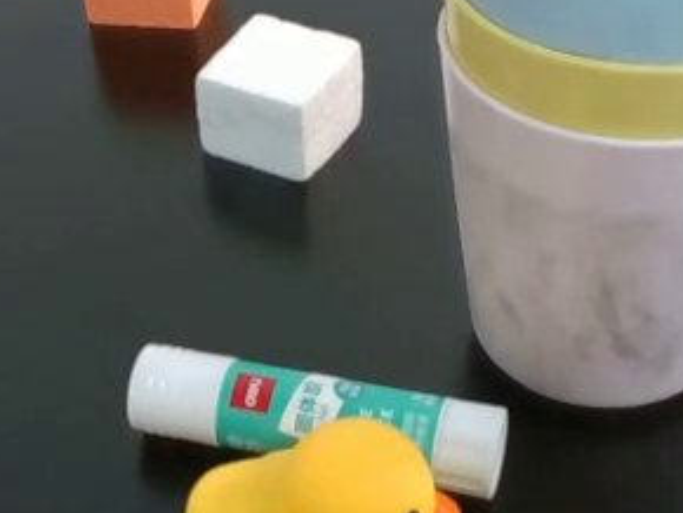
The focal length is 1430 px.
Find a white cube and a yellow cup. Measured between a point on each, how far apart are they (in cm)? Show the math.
White cube: at (279, 92), depth ≈ 38.2 cm
Yellow cup: at (592, 97), depth ≈ 24.9 cm
Difference in the image plane ≈ 5.6 cm
Depth difference = 38.2 − 24.9 = 13.3 cm
Total distance = √(difference in the image plane² + depth difference²) = √(5.6² + 13.3²) = 14.4 cm
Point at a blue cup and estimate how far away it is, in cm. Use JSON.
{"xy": [625, 15], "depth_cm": 23.4}
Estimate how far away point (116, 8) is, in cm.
46.2
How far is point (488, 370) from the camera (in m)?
0.34
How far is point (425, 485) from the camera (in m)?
0.27
